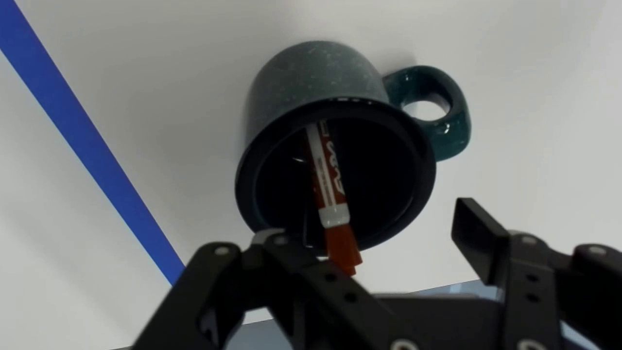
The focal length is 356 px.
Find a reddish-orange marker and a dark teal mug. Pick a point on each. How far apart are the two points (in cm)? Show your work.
Reddish-orange marker: at (332, 194), depth ≈ 19.4 cm
Dark teal mug: at (316, 73), depth ≈ 17.8 cm
Gap across the image ≈ 6.2 cm
Depth gap = 19.4 − 17.8 = 1.6 cm
Straight-line distance = √(gap across the image² + depth gap²) = √(6.2² + 1.6²) = 6.4 cm
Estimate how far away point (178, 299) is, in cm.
9.2
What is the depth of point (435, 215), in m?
0.33
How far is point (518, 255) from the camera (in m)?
0.11
